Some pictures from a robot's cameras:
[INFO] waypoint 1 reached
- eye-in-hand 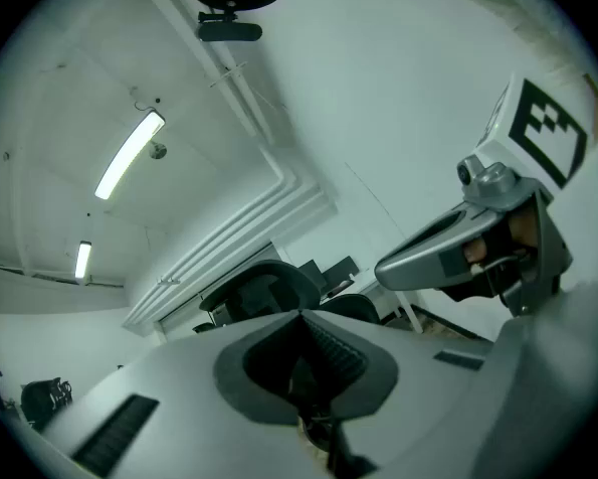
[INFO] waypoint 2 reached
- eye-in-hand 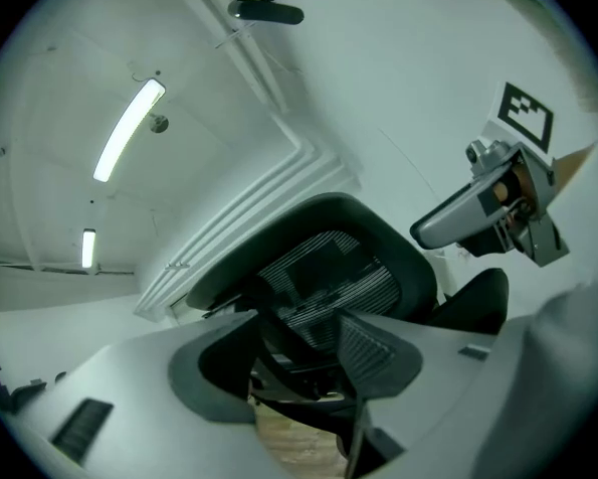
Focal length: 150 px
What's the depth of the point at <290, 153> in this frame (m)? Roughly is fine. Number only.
1.8
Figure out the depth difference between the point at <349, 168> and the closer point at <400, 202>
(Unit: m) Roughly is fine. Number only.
0.4
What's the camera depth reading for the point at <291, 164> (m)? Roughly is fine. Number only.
1.3
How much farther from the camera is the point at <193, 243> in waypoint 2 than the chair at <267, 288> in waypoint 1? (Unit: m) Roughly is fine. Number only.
1.3
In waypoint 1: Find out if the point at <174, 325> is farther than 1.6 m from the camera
Yes.
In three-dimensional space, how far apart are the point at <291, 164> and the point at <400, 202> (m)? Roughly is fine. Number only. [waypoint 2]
1.1
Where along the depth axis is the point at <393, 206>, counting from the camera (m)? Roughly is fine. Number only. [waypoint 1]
0.9
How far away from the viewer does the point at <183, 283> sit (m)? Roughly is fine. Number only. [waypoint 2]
2.4
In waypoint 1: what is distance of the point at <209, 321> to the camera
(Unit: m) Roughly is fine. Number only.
2.3
